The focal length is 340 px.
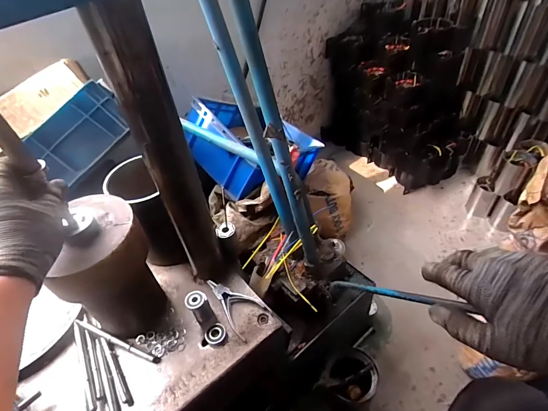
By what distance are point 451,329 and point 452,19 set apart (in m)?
1.351

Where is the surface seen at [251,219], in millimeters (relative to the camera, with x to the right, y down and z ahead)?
(-58, 37, 884)

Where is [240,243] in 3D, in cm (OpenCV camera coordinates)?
(-8.2, 9.0, 81.2)

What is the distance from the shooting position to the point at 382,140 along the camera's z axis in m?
1.428

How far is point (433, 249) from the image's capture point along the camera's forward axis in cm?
120.8

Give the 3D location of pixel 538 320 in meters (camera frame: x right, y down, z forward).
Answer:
(0.211, 0.092, 0.271)

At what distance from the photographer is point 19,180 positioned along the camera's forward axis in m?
0.380

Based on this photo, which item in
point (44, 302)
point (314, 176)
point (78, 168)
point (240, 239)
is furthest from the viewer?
point (314, 176)

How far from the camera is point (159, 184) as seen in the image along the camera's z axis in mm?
490

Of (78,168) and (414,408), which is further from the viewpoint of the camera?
(414,408)

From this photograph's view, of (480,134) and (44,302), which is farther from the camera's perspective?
(480,134)

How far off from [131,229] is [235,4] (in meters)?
0.325

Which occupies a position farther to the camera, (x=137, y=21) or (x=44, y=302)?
(x=44, y=302)

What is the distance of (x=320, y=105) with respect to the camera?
158.4 cm

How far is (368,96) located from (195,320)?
114.2 centimetres

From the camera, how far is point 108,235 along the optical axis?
1.526ft

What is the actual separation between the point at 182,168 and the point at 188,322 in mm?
286

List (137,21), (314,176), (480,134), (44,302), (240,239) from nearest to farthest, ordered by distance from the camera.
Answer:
1. (137,21)
2. (44,302)
3. (240,239)
4. (314,176)
5. (480,134)

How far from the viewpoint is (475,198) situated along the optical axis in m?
1.263

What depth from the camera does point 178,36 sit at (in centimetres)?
94.6

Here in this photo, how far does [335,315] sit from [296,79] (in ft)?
3.169

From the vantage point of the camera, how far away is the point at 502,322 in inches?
11.34

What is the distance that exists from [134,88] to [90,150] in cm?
38.1
